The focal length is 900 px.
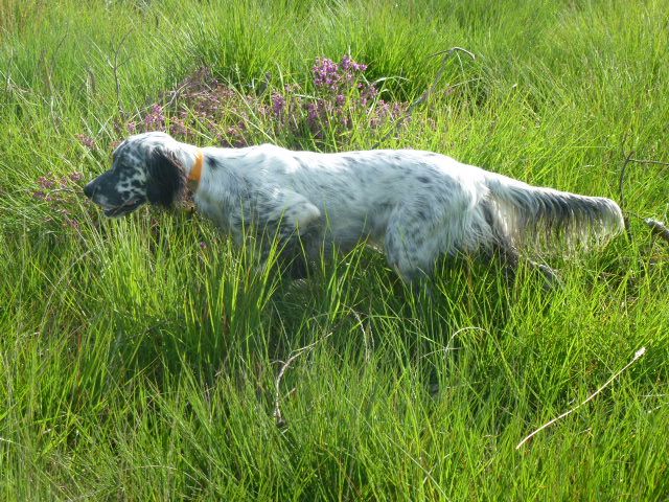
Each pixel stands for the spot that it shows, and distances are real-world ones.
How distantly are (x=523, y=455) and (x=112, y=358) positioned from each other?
144 centimetres

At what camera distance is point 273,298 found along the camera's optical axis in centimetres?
368

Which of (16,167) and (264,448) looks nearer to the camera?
(264,448)

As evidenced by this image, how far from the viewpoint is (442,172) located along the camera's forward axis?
3.76 metres

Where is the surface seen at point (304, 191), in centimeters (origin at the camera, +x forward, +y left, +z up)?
(392, 13, 26)

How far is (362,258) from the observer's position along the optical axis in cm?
394

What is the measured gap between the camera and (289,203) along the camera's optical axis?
151 inches

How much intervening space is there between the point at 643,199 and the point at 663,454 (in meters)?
2.05

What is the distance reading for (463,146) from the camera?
14.5 feet

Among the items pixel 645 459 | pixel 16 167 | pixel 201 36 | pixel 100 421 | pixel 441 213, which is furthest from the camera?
pixel 201 36

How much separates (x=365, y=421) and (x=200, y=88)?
10.9 feet

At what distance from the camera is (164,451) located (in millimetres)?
2625

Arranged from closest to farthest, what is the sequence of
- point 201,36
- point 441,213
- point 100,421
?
1. point 100,421
2. point 441,213
3. point 201,36

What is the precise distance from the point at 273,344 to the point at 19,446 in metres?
1.19

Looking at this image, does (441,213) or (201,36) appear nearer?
(441,213)

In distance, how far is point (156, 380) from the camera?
314 cm

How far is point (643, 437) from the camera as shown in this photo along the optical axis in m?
2.43

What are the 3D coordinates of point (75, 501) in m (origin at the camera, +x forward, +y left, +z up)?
(2.44, 0.70, -0.68)

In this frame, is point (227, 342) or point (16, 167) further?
point (16, 167)

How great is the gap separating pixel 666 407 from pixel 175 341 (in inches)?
64.2

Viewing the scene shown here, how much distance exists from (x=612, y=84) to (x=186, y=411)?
3.38 m

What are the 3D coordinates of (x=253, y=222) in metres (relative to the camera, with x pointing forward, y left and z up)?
(3.88, 0.35, 0.12)

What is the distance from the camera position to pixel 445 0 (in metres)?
6.93
